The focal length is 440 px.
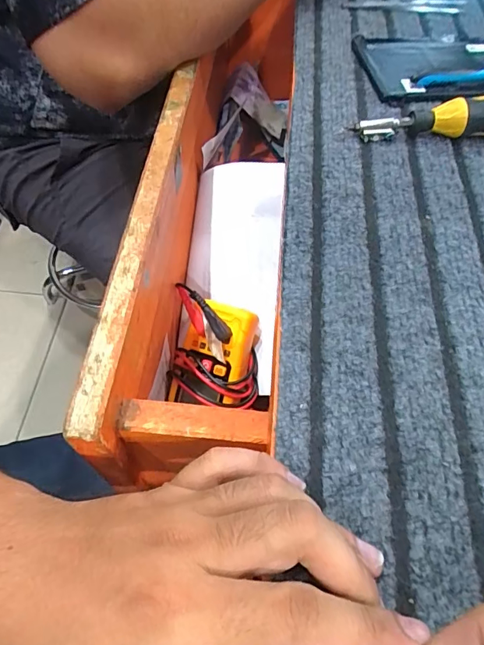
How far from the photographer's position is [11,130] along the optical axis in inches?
22.31

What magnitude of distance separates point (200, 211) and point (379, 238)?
200 millimetres

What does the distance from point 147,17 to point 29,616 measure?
0.351 m

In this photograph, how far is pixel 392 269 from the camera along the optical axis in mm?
260

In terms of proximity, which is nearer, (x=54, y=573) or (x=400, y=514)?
(x=54, y=573)

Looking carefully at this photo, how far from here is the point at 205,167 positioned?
0.419 metres

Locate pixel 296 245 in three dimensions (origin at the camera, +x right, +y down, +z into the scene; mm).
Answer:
(34, -47, 267)

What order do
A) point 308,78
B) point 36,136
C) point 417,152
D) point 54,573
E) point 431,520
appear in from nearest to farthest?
point 54,573 < point 431,520 < point 417,152 < point 308,78 < point 36,136

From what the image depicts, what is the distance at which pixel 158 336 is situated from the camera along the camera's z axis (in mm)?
313

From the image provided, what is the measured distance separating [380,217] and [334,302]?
78mm

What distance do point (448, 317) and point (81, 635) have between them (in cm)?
22.1

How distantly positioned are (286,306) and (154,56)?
0.235 m

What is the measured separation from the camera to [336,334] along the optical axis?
0.235m

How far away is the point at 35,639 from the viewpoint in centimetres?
14.7

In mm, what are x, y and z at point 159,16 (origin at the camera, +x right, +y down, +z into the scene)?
(-58, -218, 312)

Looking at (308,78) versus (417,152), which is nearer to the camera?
(417,152)

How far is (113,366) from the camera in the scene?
0.223m

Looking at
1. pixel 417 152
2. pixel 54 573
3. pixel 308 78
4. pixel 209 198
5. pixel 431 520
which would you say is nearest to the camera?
pixel 54 573

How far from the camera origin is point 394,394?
8.59 inches

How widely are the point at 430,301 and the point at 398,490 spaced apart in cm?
11.0

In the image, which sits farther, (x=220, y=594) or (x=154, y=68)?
(x=154, y=68)

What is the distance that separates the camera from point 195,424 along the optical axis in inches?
9.11

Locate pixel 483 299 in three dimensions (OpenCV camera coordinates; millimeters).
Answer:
(141, -14, 251)
